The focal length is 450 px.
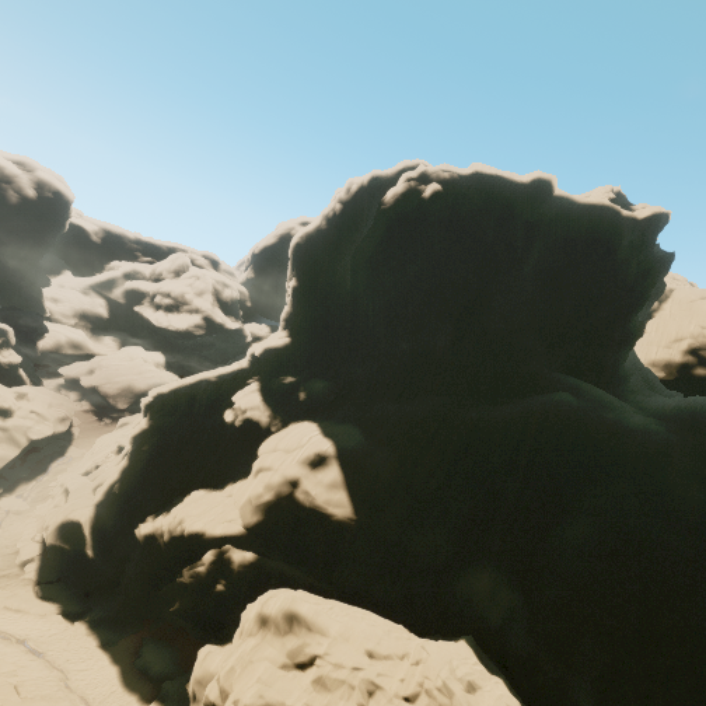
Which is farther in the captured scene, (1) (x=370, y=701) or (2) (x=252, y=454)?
(2) (x=252, y=454)

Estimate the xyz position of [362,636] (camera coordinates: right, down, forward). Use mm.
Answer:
(468, 13511, 21615)

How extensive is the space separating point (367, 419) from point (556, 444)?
14675mm

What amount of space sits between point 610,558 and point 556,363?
762 inches

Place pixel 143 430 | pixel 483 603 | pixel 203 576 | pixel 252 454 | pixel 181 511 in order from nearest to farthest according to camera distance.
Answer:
pixel 483 603 < pixel 203 576 < pixel 181 511 < pixel 252 454 < pixel 143 430

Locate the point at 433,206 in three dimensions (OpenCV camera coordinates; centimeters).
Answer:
(673, -1218, 3684)

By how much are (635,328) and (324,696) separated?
127ft

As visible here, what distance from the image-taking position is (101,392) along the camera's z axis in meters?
69.5

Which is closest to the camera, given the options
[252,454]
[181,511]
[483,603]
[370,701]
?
[370,701]

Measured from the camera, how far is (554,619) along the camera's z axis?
26.1m

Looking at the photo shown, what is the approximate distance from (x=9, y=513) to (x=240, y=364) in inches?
1059

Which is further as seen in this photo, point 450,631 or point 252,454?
point 252,454

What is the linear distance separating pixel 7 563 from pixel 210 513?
68.0ft

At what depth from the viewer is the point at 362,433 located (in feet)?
118

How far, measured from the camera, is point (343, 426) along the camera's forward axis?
118 ft

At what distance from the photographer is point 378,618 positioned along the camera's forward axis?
23.8 metres

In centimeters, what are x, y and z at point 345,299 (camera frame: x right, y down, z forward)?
(-66, -510, 4198)

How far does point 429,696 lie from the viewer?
1875cm

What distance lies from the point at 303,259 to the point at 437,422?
19.8m

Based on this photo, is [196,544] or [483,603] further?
[196,544]

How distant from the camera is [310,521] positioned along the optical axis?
30534mm

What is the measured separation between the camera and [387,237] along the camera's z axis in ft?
121

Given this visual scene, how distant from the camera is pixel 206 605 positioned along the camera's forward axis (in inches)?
1153
